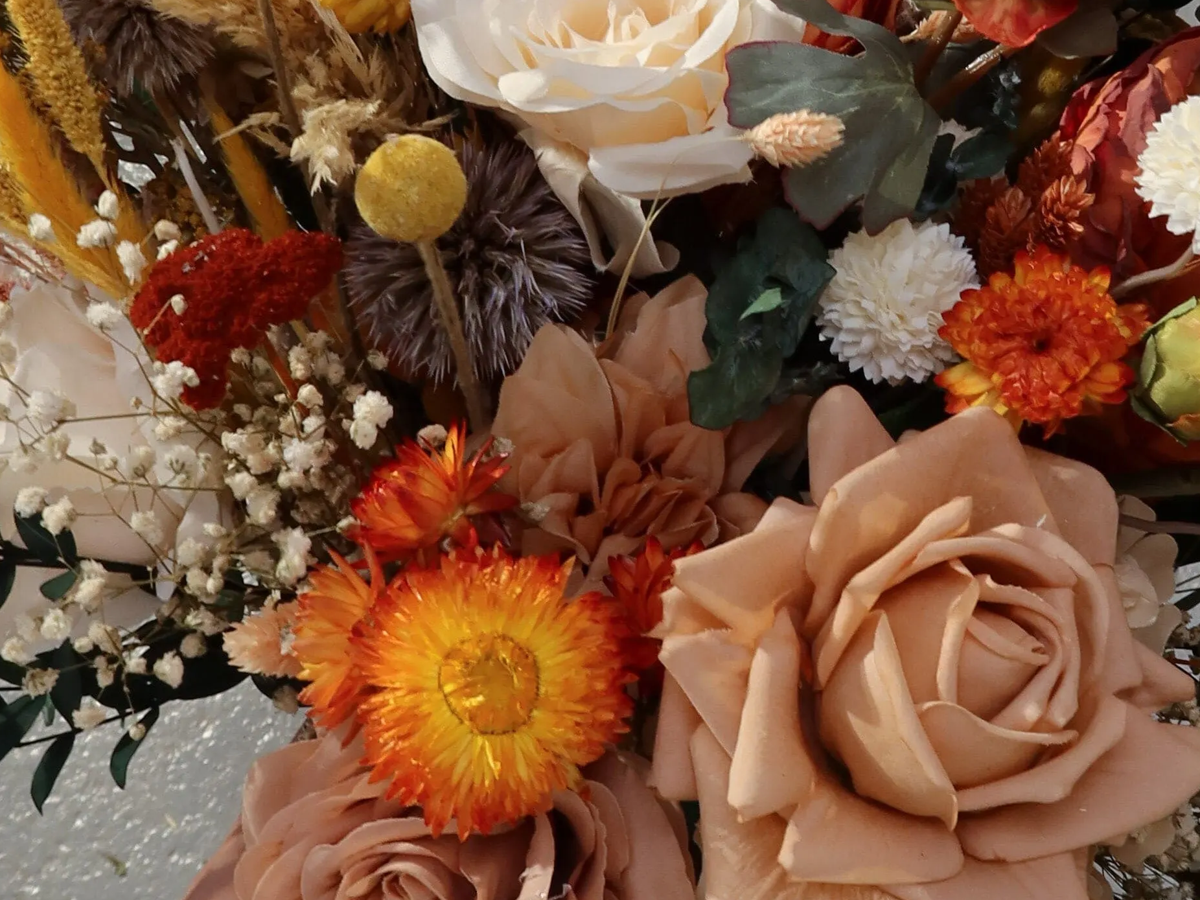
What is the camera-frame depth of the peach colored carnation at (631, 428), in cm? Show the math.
Edge pixels: (523, 508), (805, 404)
Real size across the line of sight ≈ 9.5 cm
Size in pixels = sqrt((805 - 523)^2 + (508 - 404)^2) = 301 px
Focal length ≈ 1950 px
Depth = focal length * real size / size in pixels = 1950 * 9.5 / 301 = 61.5 cm
